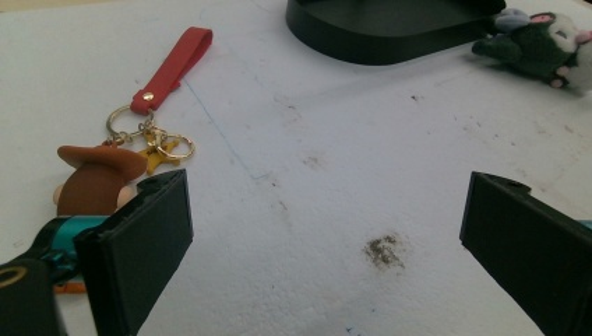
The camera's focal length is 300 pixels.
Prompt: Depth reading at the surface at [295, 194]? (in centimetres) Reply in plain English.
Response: Maybe 19.1 centimeters.

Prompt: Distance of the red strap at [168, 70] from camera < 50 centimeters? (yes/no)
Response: Yes.

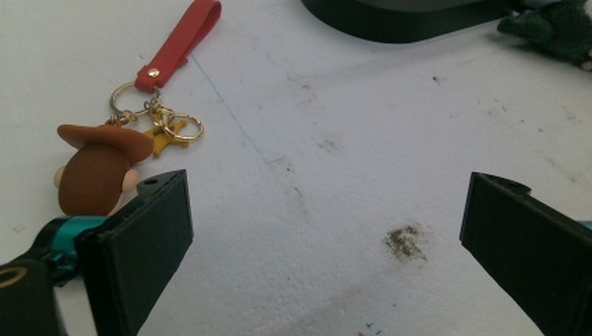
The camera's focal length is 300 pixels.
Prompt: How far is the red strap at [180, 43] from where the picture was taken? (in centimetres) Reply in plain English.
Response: Depth: 22.1 centimeters.

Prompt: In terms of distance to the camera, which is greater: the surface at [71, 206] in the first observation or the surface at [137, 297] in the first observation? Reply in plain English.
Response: That would be the surface at [71, 206] in the first observation.

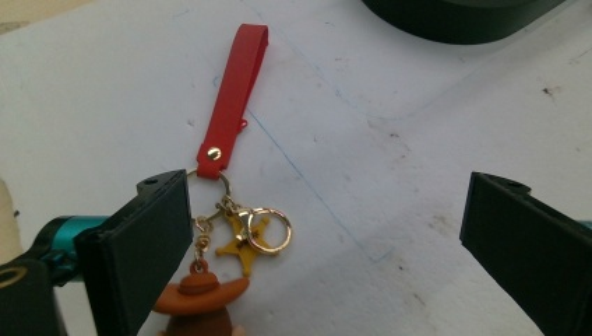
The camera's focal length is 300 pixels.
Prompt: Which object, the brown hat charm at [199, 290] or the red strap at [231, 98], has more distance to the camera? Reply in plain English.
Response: That would be the red strap.

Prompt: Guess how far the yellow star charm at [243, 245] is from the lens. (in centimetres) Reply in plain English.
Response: Close to 15.0 centimeters.

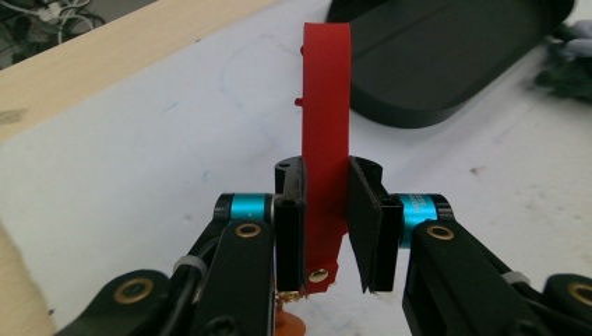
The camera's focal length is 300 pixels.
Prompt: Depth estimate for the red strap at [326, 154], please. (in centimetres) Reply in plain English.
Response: About 10.1 centimeters.

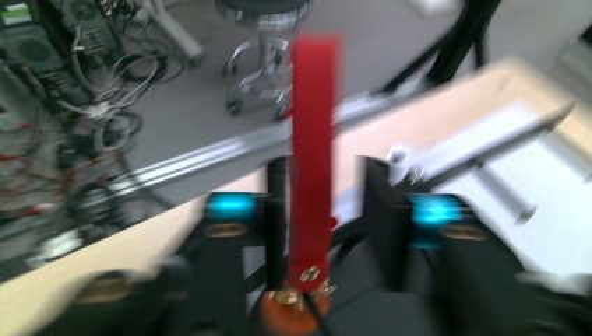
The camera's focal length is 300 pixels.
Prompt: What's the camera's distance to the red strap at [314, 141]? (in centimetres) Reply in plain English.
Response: The depth is 8.6 centimeters.

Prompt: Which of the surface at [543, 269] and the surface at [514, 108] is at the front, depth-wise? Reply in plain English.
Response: Looks like the surface at [543, 269].

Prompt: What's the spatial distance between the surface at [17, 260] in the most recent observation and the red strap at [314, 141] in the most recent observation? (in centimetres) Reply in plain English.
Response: My estimate is 119.0 centimeters.

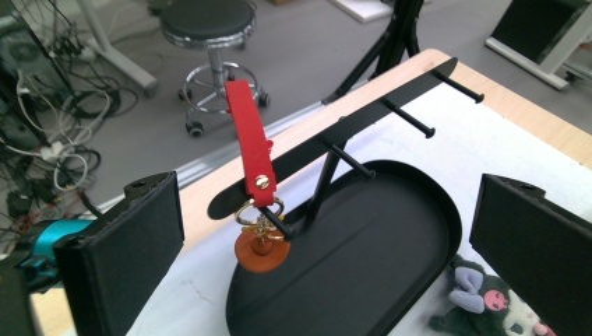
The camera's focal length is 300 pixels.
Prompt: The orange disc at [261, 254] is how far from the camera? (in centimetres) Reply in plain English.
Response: 21.7 centimeters, roughly.

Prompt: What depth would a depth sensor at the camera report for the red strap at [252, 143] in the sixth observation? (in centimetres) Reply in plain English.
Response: It's 18.2 centimeters away.

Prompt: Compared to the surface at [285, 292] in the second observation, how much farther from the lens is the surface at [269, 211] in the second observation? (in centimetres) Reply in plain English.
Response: Roughly 2.2 centimeters farther from the camera.

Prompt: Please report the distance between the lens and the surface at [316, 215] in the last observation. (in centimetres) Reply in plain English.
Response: It's 36.1 centimeters away.

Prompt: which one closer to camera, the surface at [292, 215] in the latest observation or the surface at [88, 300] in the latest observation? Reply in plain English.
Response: That would be the surface at [88, 300] in the latest observation.

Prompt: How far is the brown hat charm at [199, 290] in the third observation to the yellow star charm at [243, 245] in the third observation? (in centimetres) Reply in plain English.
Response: roughly 2.9 centimeters

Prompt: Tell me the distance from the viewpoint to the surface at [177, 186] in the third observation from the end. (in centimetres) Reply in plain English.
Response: About 22.6 centimeters from the camera.

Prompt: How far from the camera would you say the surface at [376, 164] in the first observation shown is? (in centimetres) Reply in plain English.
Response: The depth is 21.7 centimeters.

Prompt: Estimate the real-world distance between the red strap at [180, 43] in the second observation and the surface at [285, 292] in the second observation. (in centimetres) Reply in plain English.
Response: It comes to 18.6 centimeters.

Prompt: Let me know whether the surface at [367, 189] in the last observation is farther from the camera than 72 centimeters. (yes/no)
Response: No.

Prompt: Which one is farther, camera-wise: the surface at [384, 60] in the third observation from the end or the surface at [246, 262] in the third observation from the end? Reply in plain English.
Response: It would be the surface at [384, 60] in the third observation from the end.

